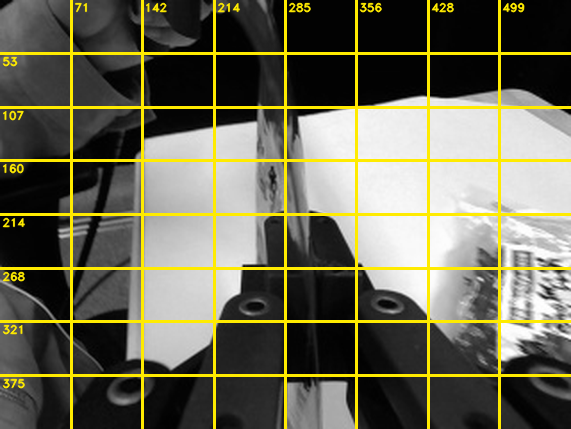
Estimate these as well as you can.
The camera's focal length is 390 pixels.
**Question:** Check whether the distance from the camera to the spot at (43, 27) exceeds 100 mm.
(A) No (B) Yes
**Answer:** (B)

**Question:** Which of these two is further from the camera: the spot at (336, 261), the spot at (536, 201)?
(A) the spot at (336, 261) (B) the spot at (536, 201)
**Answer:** (B)

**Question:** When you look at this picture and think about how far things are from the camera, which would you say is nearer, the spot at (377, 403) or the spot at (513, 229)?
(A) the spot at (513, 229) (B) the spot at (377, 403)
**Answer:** (B)

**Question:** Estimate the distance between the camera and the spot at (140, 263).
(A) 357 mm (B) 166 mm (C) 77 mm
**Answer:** (A)

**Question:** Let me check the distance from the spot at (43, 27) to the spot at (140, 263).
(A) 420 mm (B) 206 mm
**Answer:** (B)

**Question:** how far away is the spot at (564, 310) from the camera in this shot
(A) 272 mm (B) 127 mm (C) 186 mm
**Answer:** (A)

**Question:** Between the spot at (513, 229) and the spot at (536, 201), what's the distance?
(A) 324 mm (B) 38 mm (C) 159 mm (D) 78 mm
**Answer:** (D)

